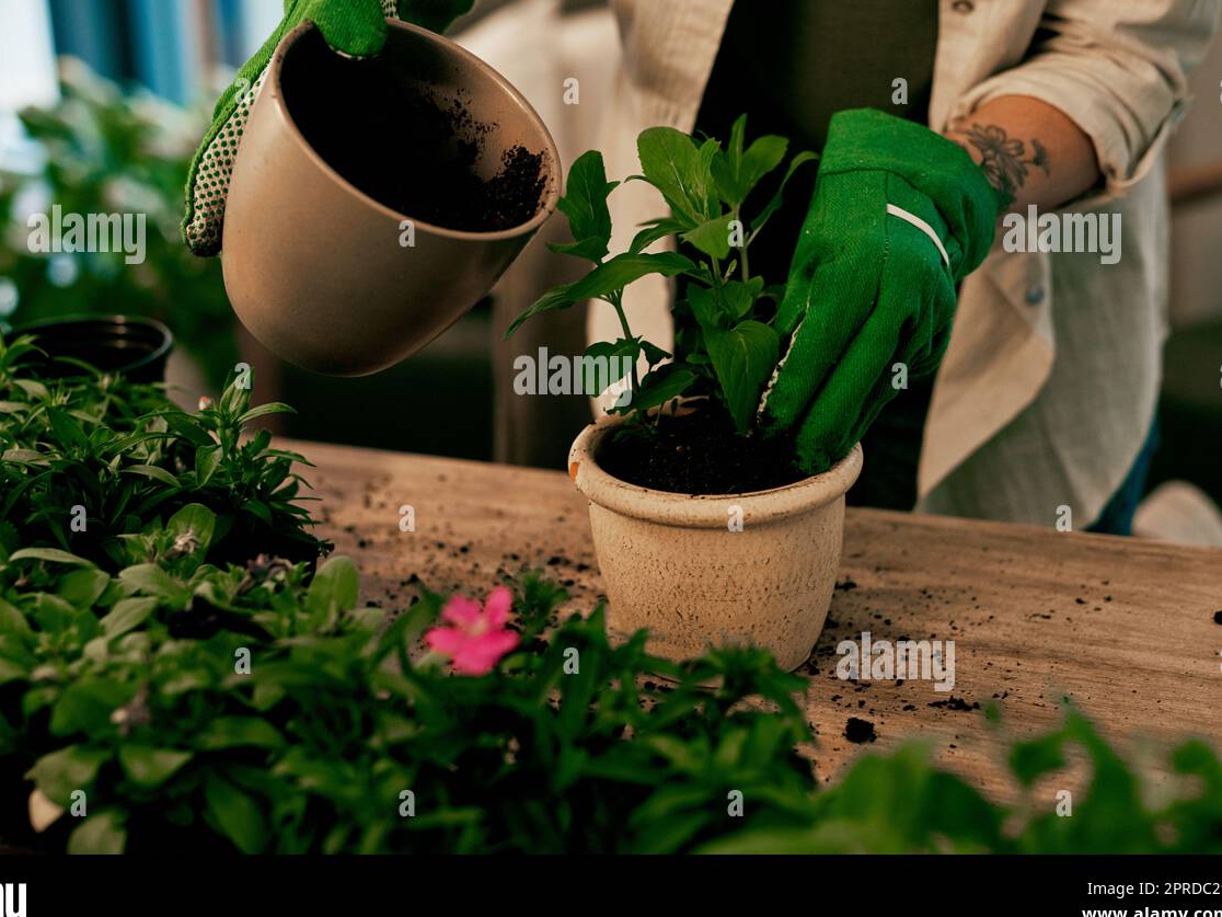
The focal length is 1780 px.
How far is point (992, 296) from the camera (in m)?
1.247
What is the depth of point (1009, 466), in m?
1.337
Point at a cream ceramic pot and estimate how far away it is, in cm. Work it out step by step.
Position in the image: (353, 240)
Edge pixels: (269, 348), (477, 60)
Apparent size = sqrt((477 - 269)^2 + (348 - 60)^2) = 355 px
True size: about 17.0 cm
Distance = focal length * true size / apparent size = 1780 * 17.0 / 355 = 85.2 cm
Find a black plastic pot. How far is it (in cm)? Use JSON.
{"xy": [99, 345], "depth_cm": 112.6}
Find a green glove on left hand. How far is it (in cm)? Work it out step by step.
Position in the image: (875, 277)
Edge pixels: (804, 468), (926, 129)
Apparent size = sqrt((926 - 804)^2 + (468 - 129)^2) = 360 px
True size: about 18.6 cm
Distance = focal length * true size / apparent size = 1780 * 18.6 / 360 = 92.0 cm
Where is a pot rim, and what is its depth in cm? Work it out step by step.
Position in the image: (383, 208)
Edge pixels: (267, 72), (560, 192)
Apparent size = sqrt((560 - 267)^2 + (192 - 72)^2) = 317 px
True size: about 15.6 cm
Distance = focal length * true size / apparent size = 1780 * 15.6 / 317 = 87.6 cm
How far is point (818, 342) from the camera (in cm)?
89.7
